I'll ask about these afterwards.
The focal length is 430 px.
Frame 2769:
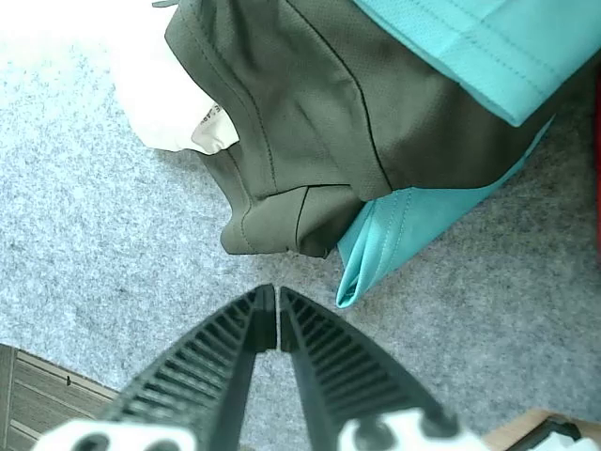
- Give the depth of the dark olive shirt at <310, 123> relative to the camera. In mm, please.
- 183 mm.
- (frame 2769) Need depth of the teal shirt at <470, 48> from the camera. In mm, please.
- 129 mm.
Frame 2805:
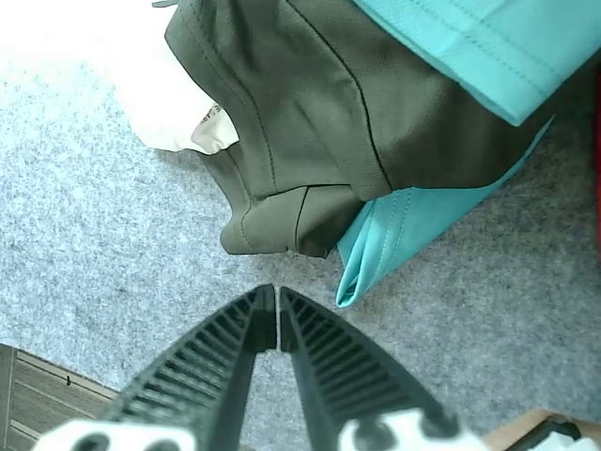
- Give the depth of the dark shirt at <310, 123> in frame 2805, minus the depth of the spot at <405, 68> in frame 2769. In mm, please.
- 35 mm.
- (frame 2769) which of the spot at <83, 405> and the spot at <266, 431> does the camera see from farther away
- The spot at <83, 405>.
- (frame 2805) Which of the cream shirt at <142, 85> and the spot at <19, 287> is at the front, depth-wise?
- The cream shirt at <142, 85>.
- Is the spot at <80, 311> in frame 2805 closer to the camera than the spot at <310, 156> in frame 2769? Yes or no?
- No.
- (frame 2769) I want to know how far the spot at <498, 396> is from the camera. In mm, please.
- 202 mm.
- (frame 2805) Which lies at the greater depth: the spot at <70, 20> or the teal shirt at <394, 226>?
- The spot at <70, 20>.
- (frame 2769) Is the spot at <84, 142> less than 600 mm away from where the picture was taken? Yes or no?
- Yes.
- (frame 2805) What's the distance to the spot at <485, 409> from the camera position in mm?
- 204 mm.
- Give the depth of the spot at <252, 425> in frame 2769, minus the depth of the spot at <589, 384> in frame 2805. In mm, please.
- 61 mm.
